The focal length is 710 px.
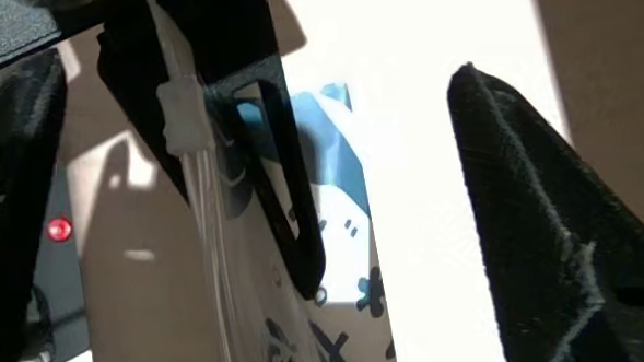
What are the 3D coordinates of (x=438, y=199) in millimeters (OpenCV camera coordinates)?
(46, 7, 303)

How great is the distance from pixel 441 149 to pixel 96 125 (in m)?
0.143

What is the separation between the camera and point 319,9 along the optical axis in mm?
300

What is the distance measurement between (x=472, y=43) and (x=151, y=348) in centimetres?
18.3

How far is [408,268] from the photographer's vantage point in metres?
0.299

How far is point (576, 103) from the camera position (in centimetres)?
31.4

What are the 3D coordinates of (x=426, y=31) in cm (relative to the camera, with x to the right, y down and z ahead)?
(4.4, -6.4, 30.6)

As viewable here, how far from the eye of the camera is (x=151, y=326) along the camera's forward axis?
0.932ft

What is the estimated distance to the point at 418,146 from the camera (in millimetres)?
303

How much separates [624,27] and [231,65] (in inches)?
8.47

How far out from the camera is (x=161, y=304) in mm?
285

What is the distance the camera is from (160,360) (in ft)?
0.932

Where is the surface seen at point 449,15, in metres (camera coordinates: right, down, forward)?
(0.053, -0.071, 0.308)

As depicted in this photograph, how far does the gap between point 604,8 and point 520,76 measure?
4.8cm

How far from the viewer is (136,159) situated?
0.938ft

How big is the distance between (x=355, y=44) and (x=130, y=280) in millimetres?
135

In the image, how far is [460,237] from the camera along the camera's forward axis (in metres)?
0.303
